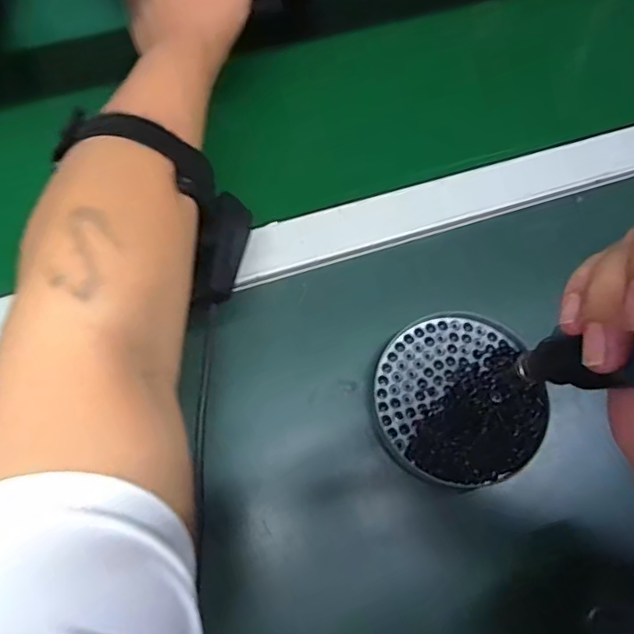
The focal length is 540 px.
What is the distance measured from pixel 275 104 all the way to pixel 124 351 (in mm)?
972

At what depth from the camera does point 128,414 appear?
0.196m

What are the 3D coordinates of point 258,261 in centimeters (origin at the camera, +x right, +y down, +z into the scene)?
(-4.4, -4.2, 40.9)

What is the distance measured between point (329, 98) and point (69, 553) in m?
1.011

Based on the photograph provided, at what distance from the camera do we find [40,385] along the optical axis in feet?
0.617

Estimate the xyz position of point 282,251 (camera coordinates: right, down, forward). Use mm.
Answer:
(-27, -50, 414)

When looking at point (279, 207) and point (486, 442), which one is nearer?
point (486, 442)

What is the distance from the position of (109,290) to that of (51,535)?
3.60 inches

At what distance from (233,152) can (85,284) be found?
0.976 m

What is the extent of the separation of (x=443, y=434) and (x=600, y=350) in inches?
7.78

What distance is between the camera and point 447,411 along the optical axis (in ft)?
1.182

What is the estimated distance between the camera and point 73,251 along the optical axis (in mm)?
212

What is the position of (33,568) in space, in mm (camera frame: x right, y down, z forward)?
(-79, 70, 151)

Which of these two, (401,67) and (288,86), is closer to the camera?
(401,67)

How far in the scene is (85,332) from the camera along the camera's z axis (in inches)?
7.89

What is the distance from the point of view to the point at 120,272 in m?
0.218

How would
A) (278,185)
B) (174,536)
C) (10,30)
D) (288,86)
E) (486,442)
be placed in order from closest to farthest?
(174,536), (486,442), (10,30), (288,86), (278,185)

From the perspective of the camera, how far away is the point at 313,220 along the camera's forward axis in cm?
42.2

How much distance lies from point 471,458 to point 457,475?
0.015 metres

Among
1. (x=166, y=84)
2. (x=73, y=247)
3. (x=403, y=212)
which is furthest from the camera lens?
(x=403, y=212)

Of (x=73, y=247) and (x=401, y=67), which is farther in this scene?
(x=401, y=67)

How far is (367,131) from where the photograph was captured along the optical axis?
105.3 centimetres

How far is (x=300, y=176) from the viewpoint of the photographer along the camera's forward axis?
1.138m
